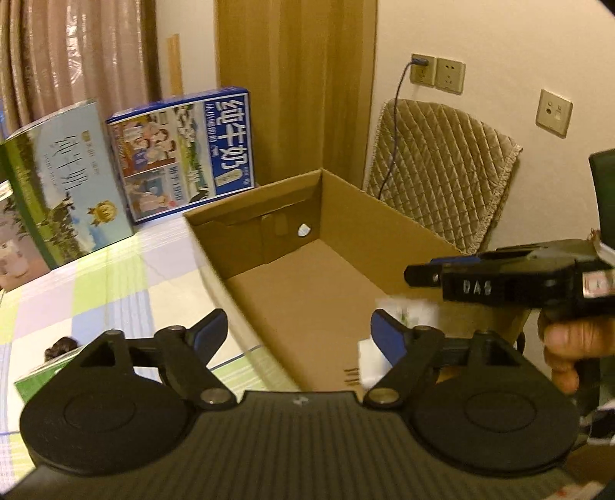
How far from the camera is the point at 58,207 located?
1.188 feet

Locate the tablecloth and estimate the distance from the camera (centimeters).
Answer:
[115,285], 39.0 centimeters

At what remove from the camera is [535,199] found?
51.2 cm

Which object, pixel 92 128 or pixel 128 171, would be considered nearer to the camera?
pixel 92 128

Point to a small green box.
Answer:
[42, 375]

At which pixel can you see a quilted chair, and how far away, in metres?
[442, 173], 0.651 metres

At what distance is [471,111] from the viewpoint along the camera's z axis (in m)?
0.571

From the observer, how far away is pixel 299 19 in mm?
540

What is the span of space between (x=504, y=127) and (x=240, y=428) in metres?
0.751

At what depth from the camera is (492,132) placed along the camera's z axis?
0.506 metres

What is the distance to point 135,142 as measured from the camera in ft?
1.416

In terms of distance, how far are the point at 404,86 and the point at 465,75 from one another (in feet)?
0.661

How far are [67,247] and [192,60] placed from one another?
0.572 m

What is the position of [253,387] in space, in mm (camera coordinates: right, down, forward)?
(-51, 157, 284)

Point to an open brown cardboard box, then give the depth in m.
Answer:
(384, 227), 0.344 m

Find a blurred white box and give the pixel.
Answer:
(411, 310)

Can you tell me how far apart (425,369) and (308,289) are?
0.329 meters

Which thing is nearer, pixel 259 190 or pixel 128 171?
pixel 259 190

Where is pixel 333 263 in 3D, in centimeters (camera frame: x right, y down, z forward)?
(5.1, 2.9, 43.9)

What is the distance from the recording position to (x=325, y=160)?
841 mm

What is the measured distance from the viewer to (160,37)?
2.844ft

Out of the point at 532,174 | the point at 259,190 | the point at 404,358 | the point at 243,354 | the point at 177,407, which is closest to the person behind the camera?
the point at 177,407
